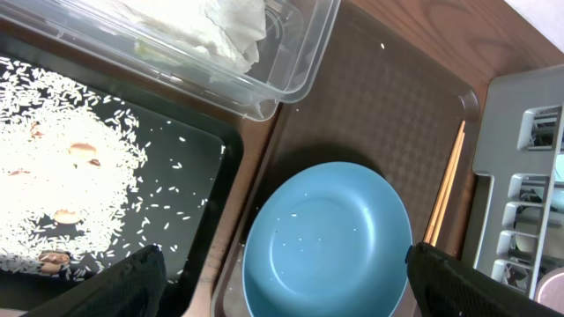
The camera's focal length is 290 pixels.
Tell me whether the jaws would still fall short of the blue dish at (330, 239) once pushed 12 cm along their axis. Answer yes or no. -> yes
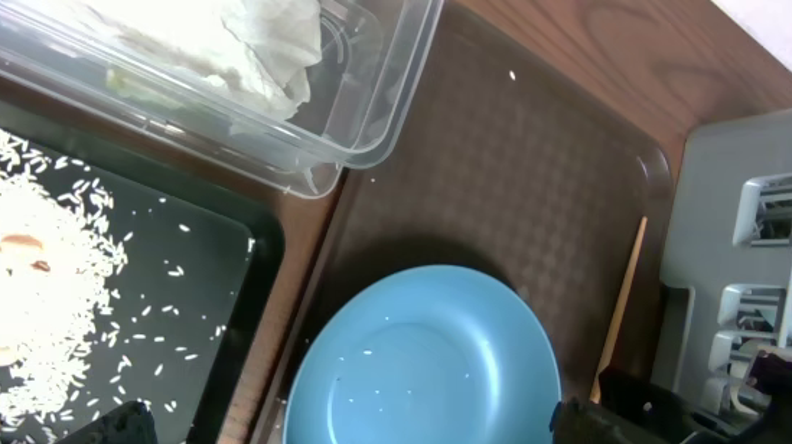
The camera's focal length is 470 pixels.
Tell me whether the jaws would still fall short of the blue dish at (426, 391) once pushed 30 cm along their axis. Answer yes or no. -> no
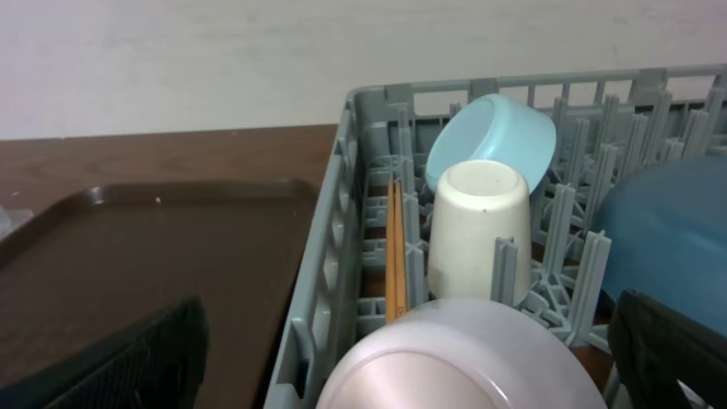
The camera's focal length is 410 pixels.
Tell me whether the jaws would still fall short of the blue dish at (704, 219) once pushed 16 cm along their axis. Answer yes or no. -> no
